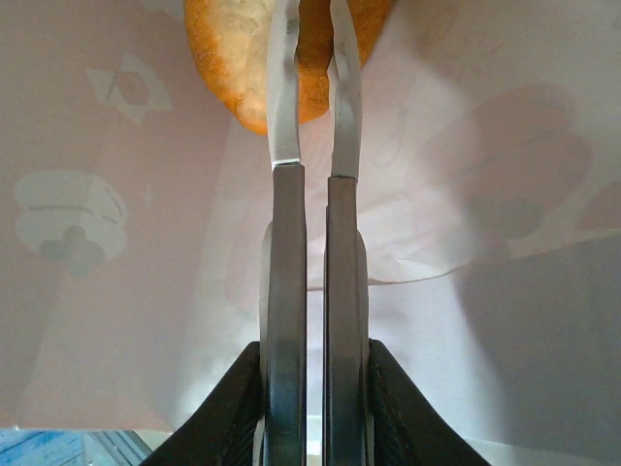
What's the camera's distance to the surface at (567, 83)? 0.153 metres
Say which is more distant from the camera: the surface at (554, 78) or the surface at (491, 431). the surface at (491, 431)
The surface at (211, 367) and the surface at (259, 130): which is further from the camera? the surface at (211, 367)
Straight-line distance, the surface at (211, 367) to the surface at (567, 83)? 0.335 metres
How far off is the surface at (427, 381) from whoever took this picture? 0.215 metres
